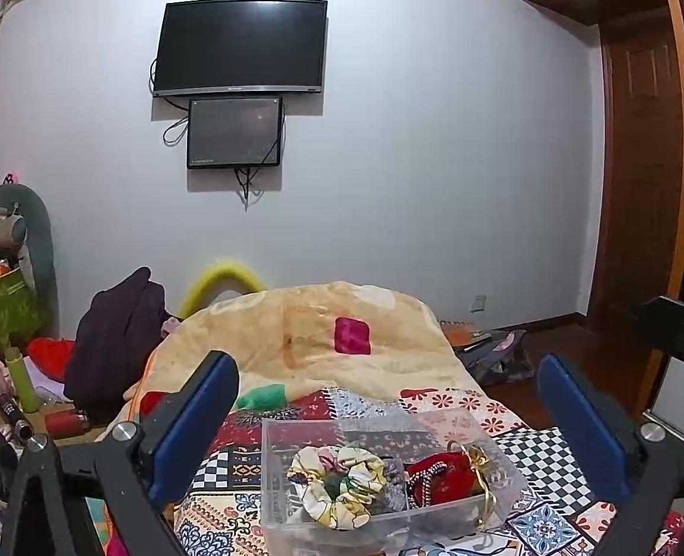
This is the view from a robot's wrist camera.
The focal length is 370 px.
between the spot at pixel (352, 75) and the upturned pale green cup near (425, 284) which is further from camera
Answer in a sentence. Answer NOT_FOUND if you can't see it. NOT_FOUND
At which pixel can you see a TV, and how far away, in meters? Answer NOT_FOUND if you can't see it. (241, 46), 1.24 meters
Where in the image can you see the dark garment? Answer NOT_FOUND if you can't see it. (116, 337)
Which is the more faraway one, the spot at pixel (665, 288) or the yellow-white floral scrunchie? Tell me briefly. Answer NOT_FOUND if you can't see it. The spot at pixel (665, 288).
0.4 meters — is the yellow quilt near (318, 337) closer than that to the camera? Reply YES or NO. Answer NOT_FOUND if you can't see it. NO
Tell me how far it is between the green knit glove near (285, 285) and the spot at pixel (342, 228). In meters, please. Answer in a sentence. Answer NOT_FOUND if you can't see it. NOT_FOUND
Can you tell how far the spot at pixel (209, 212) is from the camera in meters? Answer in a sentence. The depth is 1.49 meters.
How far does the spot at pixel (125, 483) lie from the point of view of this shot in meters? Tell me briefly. Looks like 0.06 meters.
